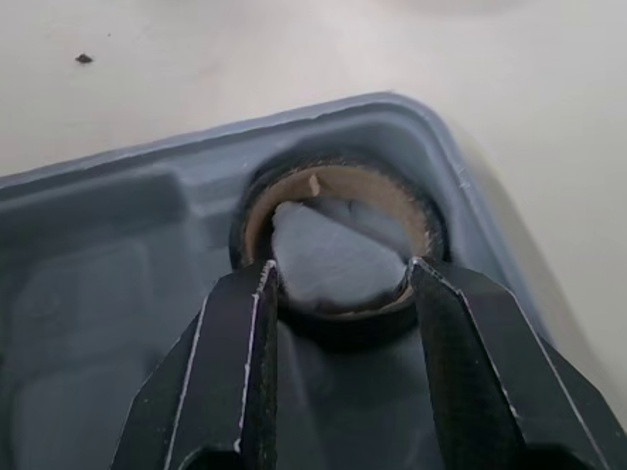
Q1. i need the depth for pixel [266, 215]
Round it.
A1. approximately 12 centimeters

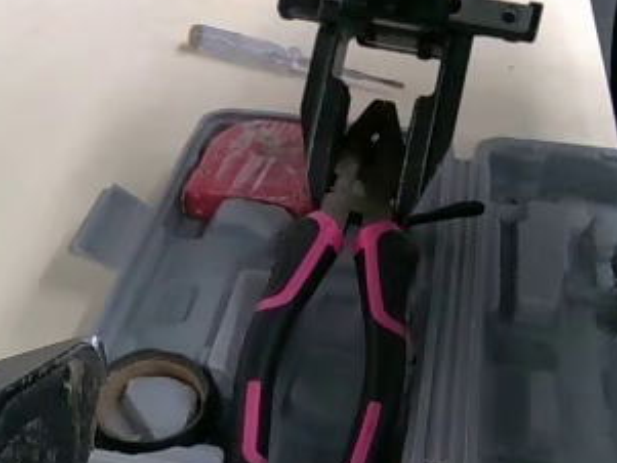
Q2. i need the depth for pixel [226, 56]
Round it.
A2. approximately 47 centimeters

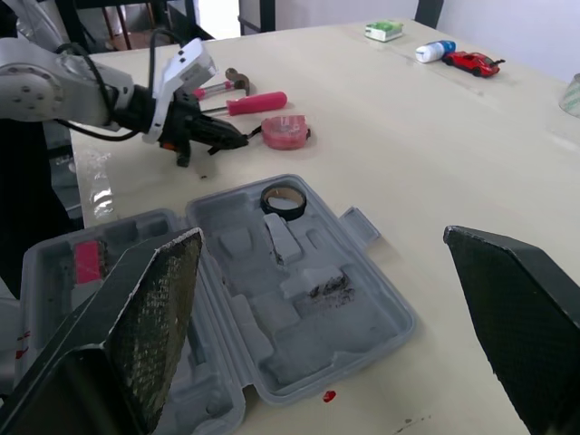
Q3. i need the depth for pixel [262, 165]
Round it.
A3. approximately 42 centimeters

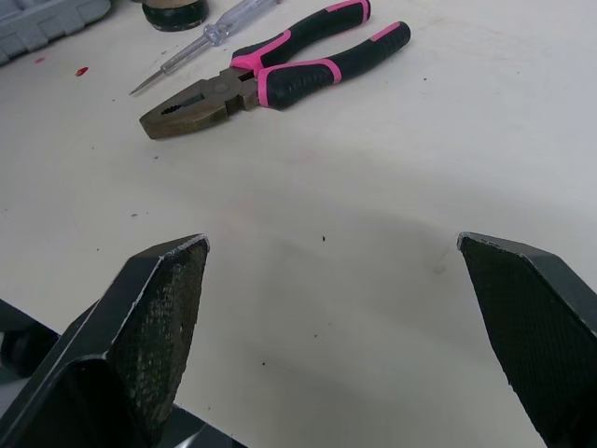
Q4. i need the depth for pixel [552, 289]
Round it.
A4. approximately 6 centimeters

